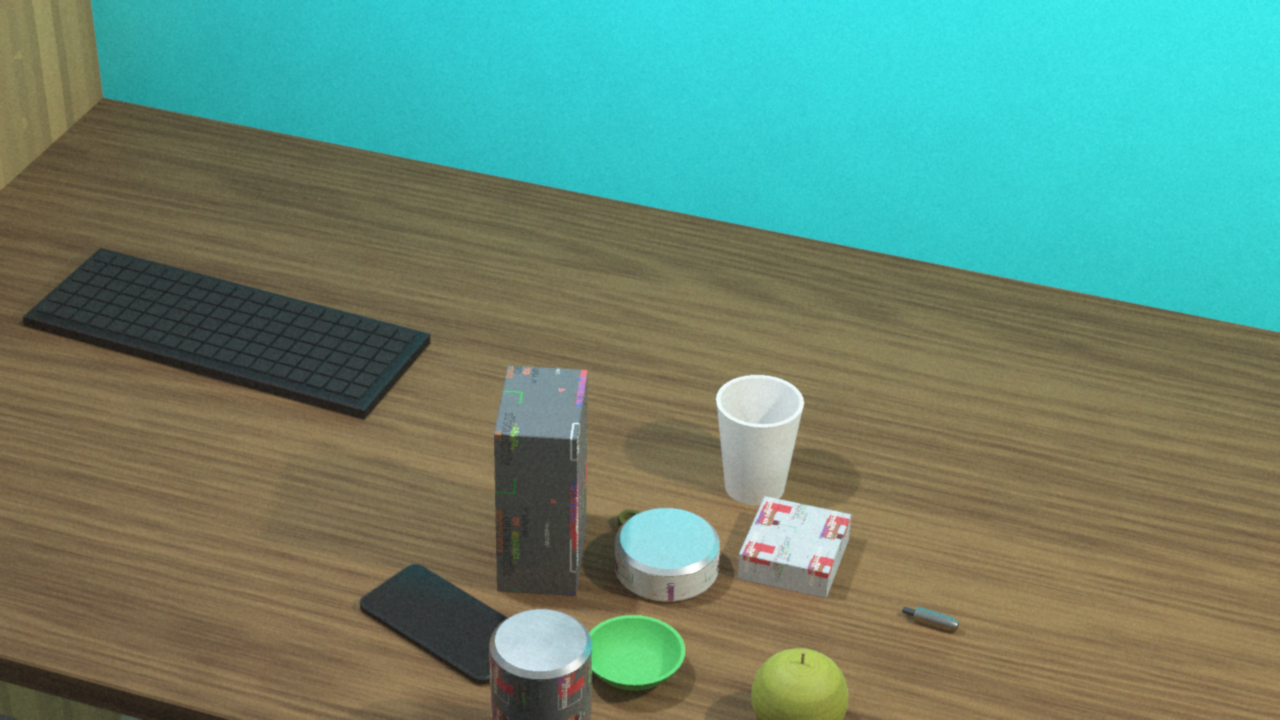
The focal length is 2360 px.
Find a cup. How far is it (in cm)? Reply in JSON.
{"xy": [757, 435], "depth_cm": 195.1}
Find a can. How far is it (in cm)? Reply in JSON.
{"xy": [667, 555], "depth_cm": 189.6}
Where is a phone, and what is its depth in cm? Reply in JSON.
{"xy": [437, 619], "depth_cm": 186.8}
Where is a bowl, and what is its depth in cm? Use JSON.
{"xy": [635, 652], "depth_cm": 184.7}
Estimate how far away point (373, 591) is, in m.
1.89
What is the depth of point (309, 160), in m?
2.46
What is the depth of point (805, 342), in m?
2.21
